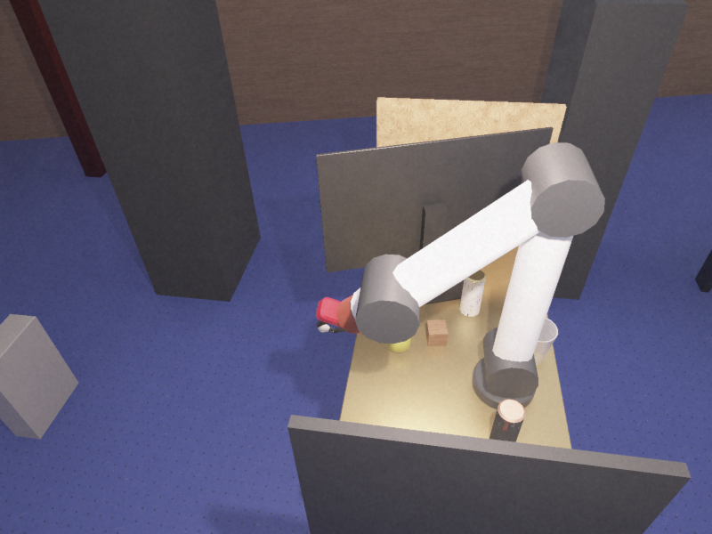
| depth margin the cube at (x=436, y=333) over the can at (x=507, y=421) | 0.3 meters |
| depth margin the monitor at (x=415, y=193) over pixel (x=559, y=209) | 0.5 meters |
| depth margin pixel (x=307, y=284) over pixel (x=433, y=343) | 1.5 meters |
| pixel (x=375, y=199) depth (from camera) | 1.2 meters |
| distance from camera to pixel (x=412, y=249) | 1.4 meters |
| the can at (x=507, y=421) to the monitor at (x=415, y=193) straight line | 0.6 meters |
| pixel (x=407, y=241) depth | 1.3 meters |
